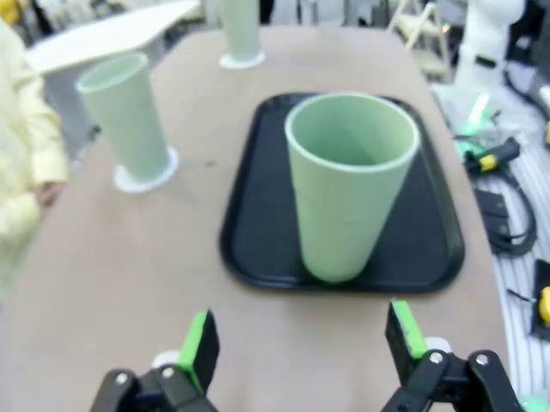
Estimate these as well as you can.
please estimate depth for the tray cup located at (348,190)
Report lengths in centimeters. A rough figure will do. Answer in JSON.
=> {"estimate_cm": 18}
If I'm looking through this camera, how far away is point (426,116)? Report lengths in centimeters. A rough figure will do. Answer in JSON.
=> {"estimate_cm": 46}
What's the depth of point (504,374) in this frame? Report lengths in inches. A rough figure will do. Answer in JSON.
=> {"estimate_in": 3}
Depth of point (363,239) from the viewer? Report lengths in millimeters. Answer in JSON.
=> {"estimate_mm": 232}
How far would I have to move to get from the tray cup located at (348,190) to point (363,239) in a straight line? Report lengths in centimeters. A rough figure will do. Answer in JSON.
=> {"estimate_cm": 7}
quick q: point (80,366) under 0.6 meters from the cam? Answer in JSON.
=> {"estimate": true}
